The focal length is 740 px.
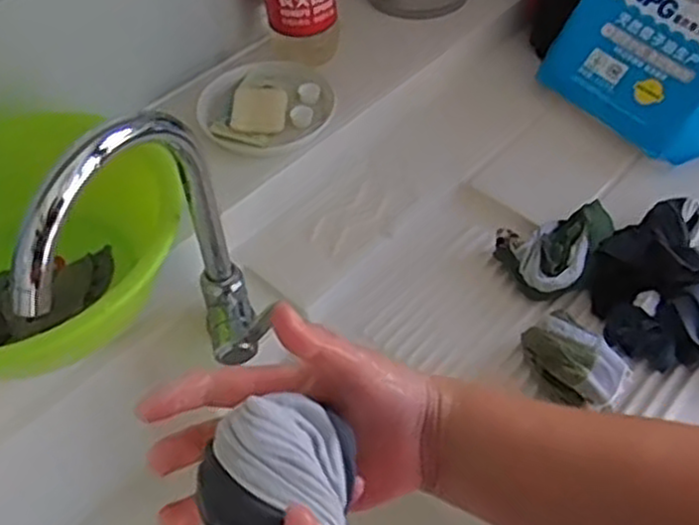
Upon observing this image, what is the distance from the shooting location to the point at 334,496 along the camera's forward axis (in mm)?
337

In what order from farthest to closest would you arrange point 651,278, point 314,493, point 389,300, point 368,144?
point 368,144 → point 389,300 → point 651,278 → point 314,493

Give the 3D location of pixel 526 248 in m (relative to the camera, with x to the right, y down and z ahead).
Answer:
(0.183, -0.014, 0.757)

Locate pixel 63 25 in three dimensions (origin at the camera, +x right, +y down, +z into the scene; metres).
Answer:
(-0.307, -0.255, 0.807)

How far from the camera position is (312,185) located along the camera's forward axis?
0.828 metres

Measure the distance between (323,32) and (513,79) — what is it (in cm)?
26.2

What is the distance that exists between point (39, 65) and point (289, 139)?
0.904ft

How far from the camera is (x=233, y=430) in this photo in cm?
34.0

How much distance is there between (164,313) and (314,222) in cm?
18.2

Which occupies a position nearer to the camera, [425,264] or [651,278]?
[651,278]

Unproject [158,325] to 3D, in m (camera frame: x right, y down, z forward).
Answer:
(-0.194, 0.063, 0.771)

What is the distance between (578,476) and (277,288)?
0.443 metres

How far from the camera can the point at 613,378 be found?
0.628 m

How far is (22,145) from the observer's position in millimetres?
711

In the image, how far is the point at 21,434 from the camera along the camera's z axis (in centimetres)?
73.4

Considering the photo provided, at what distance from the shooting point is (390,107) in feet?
3.025

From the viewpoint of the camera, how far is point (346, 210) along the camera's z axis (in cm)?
82.8

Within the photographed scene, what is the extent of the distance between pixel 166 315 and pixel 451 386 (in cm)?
42.4

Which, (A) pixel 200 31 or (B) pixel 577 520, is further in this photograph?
(A) pixel 200 31

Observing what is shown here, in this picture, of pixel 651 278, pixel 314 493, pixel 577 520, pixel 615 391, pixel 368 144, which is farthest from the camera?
pixel 368 144

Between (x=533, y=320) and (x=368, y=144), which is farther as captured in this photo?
(x=368, y=144)

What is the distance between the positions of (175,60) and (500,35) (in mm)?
464

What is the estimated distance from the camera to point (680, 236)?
0.728 m
